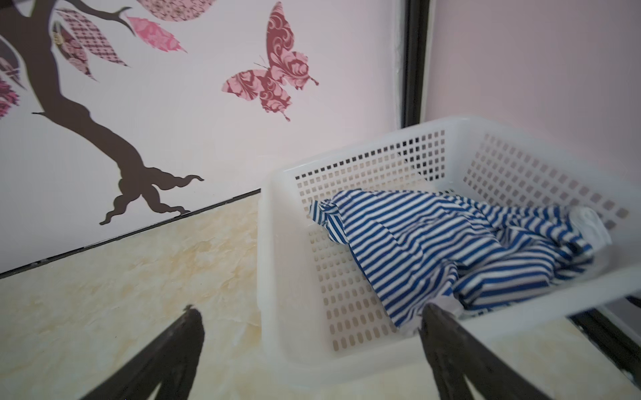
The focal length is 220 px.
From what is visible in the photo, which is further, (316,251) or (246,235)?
(246,235)

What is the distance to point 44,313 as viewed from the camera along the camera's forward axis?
0.389 meters

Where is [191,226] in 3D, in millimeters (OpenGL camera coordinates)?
(-251, -71, -471)

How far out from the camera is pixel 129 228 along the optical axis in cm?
53.2

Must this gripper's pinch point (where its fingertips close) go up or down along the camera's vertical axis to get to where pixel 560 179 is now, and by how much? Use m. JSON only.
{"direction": "up", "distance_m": 0.061}

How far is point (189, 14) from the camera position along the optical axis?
0.363 meters

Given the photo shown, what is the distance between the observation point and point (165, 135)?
1.489 ft

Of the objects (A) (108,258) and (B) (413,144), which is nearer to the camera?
(B) (413,144)

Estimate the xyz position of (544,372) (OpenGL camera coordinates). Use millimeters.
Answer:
(210, -154, -202)

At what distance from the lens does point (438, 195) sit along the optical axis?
31.7cm

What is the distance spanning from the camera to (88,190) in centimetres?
47.7

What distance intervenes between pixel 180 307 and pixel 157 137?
12.20 inches

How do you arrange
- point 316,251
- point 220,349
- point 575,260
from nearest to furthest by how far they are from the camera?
1. point 575,260
2. point 220,349
3. point 316,251

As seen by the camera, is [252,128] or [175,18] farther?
[252,128]

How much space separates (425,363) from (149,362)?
25.6 cm

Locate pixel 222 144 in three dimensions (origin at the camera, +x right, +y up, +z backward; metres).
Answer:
(-0.192, 0.093, -0.484)

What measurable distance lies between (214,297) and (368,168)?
0.304m

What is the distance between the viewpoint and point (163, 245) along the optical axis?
447 millimetres

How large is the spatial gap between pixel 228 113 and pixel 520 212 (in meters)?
0.497

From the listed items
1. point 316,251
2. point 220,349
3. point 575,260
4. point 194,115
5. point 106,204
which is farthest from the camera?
point 106,204

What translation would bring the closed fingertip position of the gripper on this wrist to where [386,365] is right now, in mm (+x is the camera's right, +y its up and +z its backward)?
(52, -60, -56)

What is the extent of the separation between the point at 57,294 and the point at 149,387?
563 mm

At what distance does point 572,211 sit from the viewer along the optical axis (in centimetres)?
23.7

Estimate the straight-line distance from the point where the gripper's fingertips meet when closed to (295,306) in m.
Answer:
0.146

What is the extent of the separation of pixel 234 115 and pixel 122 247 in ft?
1.152

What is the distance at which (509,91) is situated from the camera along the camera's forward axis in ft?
0.977

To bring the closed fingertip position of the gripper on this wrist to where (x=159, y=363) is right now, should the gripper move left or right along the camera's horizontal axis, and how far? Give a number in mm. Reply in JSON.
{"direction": "left", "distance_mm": 46}
